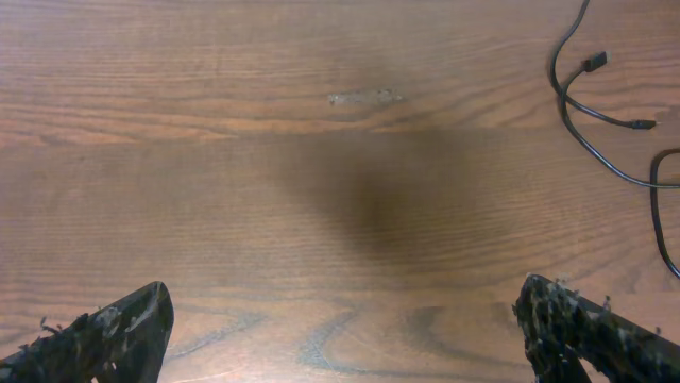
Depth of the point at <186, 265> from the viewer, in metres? 0.318
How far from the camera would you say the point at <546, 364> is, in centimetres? 8.3
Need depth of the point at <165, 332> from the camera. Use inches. 3.6
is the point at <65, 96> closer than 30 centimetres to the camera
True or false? False.
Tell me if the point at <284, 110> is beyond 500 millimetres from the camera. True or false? False.
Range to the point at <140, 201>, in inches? 13.3
